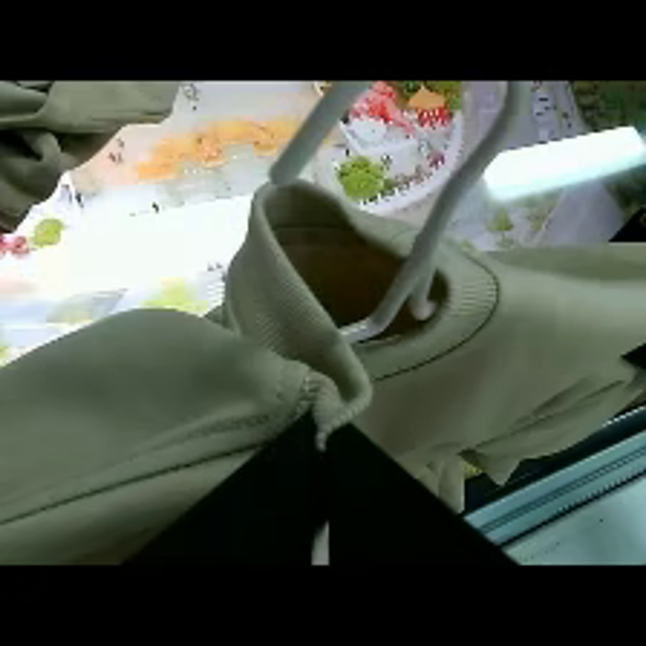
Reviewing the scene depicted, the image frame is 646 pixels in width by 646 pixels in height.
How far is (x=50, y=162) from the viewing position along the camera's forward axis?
1.795 feet

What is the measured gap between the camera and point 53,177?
553 mm

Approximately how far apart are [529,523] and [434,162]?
384 mm

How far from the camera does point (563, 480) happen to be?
693 millimetres

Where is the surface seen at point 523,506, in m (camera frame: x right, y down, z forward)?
(0.214, 0.166, 0.667)

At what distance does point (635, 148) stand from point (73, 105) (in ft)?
2.21

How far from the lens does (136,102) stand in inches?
24.46

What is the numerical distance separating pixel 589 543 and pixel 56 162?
596 millimetres

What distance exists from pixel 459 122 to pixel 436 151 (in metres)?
0.05

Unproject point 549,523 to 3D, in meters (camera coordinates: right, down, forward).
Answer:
(0.239, 0.183, 0.668)

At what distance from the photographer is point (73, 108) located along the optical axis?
0.57 m

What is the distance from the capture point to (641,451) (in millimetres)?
727

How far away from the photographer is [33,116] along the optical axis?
1.810 ft

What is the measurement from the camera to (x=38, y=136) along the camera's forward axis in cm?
55.4

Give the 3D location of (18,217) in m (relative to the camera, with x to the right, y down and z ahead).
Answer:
(-0.232, -0.096, 0.569)

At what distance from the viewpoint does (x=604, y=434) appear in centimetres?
72.5

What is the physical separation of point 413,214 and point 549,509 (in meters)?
0.32

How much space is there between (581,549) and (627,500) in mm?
79
